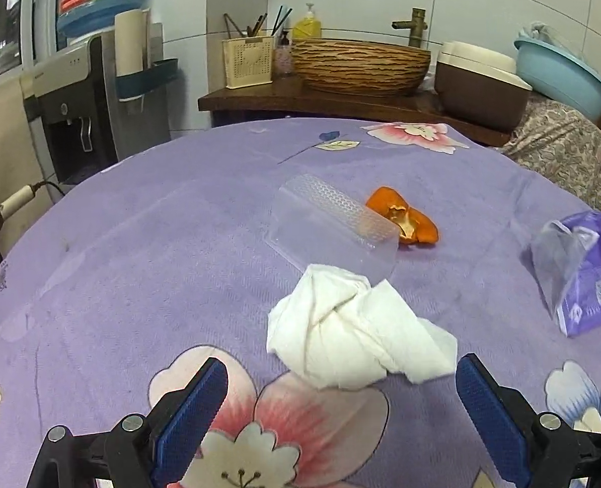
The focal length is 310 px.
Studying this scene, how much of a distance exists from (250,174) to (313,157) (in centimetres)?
7.2

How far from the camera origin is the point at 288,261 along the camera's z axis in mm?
219

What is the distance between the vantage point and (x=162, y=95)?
30.96 inches

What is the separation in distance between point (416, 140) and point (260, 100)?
0.487 metres

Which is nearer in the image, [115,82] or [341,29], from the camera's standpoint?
[115,82]

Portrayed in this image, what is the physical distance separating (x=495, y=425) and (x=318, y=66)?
2.559 ft

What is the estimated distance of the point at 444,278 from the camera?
8.10 inches

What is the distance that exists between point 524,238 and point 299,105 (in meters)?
0.601

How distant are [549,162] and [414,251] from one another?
0.629 meters

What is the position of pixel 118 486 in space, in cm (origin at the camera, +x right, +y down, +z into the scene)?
(-4.3, 5.0, 4.3)

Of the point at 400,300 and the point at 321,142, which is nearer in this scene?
the point at 400,300

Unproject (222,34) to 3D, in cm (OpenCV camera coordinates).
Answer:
(-24.8, -61.3, 73.3)

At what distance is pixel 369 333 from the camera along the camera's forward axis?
0.150 m

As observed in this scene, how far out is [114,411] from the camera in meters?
0.133

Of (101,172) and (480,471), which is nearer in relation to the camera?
(480,471)

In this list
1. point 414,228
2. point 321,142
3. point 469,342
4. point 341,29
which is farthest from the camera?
point 341,29

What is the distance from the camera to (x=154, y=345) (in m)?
0.168

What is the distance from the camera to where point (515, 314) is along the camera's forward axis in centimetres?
17.8

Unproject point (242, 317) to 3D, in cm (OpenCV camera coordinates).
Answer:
(-3.6, 4.4, 18.4)

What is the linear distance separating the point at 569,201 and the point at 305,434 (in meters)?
0.414

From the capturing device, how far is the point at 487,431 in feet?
0.224

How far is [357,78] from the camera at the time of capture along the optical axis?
0.653 metres

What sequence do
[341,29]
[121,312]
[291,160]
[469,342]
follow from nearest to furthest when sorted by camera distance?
[469,342] < [121,312] < [291,160] < [341,29]
